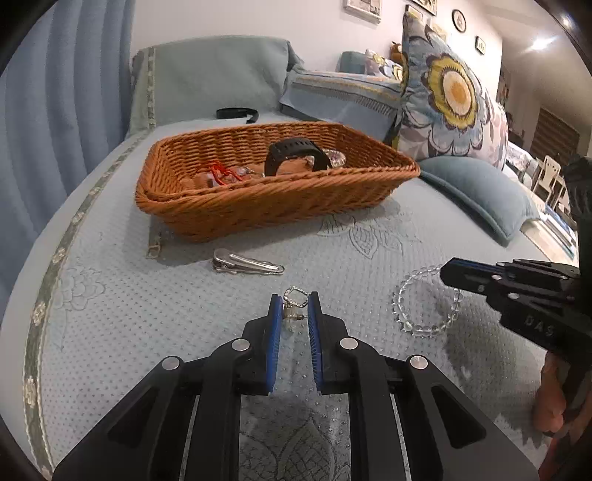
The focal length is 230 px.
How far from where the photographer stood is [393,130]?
449 millimetres

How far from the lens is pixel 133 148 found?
1.585 ft

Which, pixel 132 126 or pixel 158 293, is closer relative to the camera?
pixel 158 293

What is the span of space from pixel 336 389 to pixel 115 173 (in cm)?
49.3

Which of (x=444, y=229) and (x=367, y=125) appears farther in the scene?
(x=367, y=125)

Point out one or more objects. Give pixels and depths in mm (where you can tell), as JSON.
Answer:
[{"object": "silver hair clip", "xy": [245, 262], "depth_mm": 172}, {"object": "floral pillow", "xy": [451, 96], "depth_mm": 320}, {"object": "black band", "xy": [234, 112]}, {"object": "small silver earring", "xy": [295, 302]}, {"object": "teal cushion", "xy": [477, 189], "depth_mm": 316}, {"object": "black watch", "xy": [296, 152], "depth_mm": 182}]

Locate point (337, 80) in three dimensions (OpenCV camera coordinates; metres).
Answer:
(0.145, -0.571, 0.635)

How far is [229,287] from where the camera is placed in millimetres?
159

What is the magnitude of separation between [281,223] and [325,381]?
169 millimetres

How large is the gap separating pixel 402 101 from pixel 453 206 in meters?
0.253

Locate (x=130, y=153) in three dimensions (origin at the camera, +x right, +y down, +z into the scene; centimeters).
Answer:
(-42.6, -23.5, 43.9)

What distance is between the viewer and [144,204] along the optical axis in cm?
12.8

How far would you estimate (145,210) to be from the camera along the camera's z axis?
0.128 meters

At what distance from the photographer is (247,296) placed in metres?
0.154

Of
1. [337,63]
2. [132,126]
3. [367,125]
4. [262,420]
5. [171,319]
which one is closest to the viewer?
[262,420]

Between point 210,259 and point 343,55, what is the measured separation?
1.535 meters

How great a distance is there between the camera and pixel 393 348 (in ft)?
0.421

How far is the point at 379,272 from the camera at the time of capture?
0.180m
